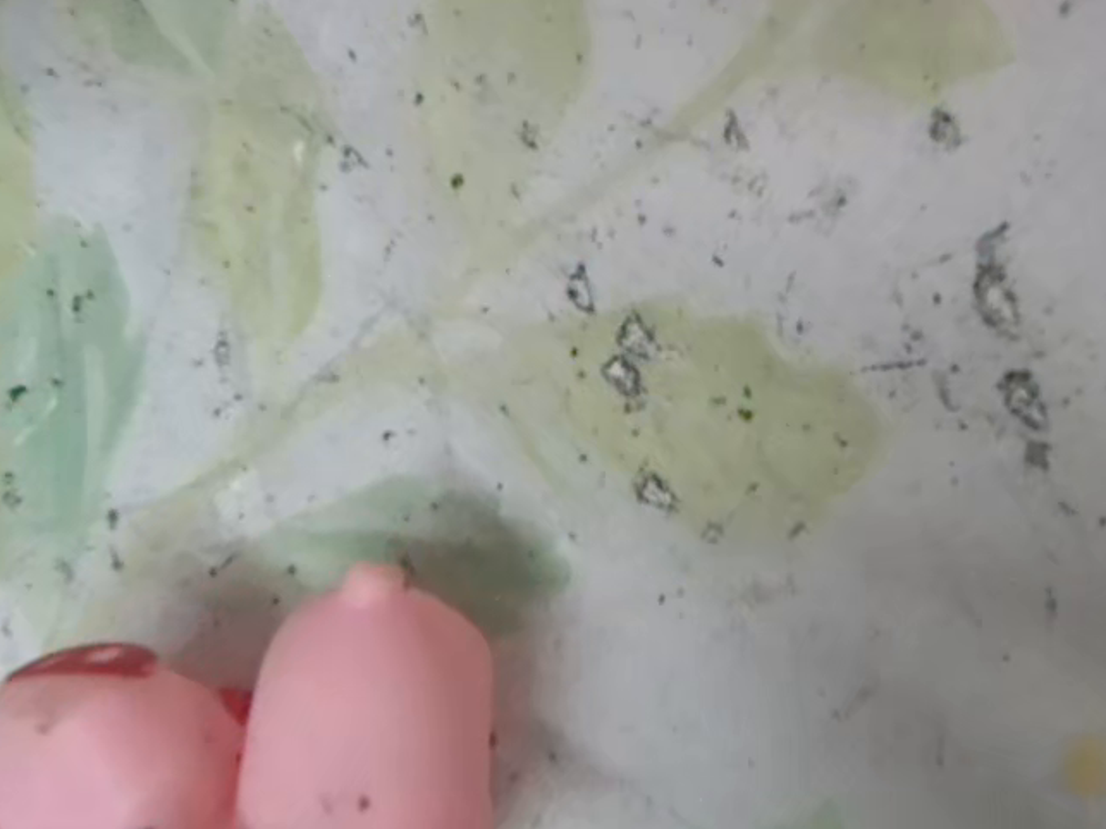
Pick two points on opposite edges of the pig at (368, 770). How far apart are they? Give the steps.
Physical span: about 3.0 cm
Edges: (239, 770), (496, 770)
Span in the image = 496 - 239 = 257 px
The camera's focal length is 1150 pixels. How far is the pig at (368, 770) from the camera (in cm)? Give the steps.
Depth = focal length * physical span / span in the image = 1150 * 3.0 / 257 = 13.4 cm
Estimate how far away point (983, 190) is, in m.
0.163
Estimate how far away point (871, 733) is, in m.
0.157
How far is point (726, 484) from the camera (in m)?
0.162
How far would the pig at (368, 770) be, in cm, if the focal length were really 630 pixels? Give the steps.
Depth = focal length * physical span / span in the image = 630 * 3.0 / 257 = 7.4 cm
